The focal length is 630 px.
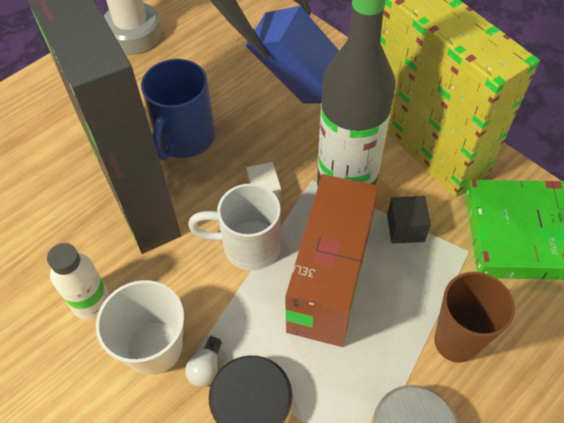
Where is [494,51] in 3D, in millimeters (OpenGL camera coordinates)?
(221, 166, -659)

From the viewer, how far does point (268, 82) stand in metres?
0.915

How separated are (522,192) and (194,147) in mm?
416

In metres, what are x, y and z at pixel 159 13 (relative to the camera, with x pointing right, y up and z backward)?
(-0.192, 0.311, -0.998)

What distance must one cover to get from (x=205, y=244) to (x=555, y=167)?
1183mm

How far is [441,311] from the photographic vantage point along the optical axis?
63.2 centimetres

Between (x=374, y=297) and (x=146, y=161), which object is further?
(x=374, y=297)

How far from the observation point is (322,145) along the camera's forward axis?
0.728m

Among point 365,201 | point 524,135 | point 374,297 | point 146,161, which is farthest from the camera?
point 524,135

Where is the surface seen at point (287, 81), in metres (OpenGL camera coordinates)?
(0.008, 0.163, -0.796)

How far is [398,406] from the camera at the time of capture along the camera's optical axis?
24.76 inches

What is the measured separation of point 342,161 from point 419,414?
28.1 centimetres

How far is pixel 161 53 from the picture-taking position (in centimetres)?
95.0

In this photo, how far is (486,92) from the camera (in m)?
0.654

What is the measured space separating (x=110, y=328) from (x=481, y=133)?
17.78 inches

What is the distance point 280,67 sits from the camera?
2.528ft

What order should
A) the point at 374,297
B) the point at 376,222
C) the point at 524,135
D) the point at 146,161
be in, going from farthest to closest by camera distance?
the point at 524,135, the point at 376,222, the point at 374,297, the point at 146,161

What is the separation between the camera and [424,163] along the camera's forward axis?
32.37 inches

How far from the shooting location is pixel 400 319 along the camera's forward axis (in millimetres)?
715

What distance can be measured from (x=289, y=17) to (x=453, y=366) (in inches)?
16.95

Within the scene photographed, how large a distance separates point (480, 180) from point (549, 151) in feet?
3.272

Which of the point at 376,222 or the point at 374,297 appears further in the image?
the point at 376,222

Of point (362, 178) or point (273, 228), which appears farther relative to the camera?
point (362, 178)
